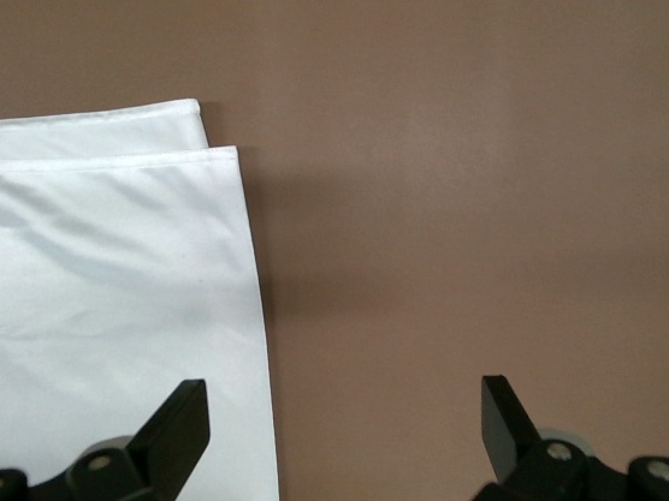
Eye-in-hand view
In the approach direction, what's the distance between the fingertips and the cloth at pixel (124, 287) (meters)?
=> 0.209 meters.
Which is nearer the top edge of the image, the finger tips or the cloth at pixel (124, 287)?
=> The cloth at pixel (124, 287).
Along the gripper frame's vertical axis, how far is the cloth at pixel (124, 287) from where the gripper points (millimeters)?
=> Down by 23 millimeters.
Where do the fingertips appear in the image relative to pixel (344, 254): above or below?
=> Below.
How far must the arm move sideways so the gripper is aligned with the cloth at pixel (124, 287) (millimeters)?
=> Left by 190 millimeters.
